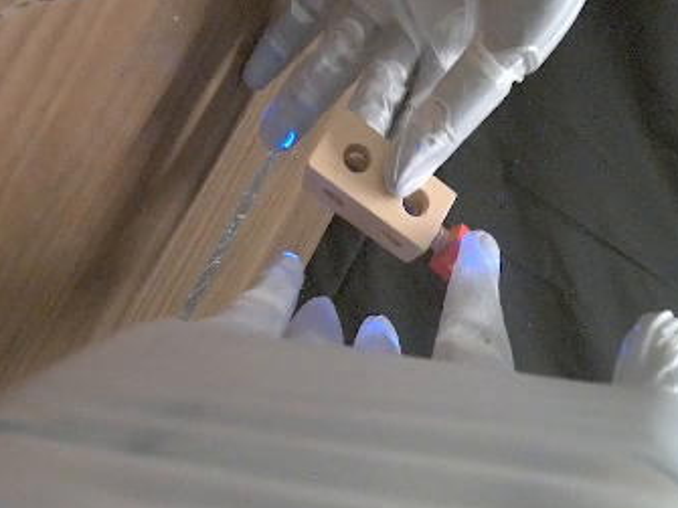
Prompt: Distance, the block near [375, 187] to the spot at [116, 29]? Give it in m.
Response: 0.109 m

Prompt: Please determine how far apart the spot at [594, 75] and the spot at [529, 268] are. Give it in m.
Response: 0.287 m

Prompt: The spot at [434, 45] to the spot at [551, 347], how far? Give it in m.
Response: 0.486 m

